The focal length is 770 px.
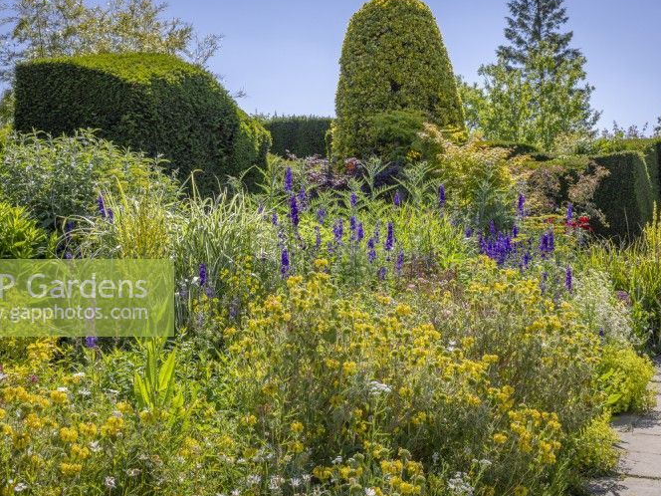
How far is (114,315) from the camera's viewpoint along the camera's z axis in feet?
16.1

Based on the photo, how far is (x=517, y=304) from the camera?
411cm

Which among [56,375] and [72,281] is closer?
[56,375]

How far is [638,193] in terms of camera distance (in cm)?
1102

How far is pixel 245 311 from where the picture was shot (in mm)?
4830

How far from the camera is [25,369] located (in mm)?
3668

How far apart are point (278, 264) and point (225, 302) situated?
0.69 meters

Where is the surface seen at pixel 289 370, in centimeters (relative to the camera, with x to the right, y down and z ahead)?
(-17, 49, 313)

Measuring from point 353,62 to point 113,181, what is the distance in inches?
232

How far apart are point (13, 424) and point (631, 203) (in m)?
10.0

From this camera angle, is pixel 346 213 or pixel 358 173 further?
pixel 358 173

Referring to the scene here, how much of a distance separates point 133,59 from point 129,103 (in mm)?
922

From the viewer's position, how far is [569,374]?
3860 mm

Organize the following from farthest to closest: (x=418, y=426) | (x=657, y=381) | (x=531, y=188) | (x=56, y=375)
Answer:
(x=531, y=188) > (x=657, y=381) > (x=56, y=375) > (x=418, y=426)

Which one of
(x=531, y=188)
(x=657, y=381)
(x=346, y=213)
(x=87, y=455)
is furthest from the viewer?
(x=531, y=188)

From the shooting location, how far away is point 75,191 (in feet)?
20.5

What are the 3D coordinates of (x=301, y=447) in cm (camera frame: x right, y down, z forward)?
(-11, 73, 283)

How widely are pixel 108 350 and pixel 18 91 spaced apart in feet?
17.3

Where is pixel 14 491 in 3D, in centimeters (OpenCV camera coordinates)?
(-99, 76, 242)

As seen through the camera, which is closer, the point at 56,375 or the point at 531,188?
the point at 56,375

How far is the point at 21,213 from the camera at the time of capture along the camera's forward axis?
569 centimetres

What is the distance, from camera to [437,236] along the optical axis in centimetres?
701

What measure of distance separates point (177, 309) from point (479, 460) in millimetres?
2486
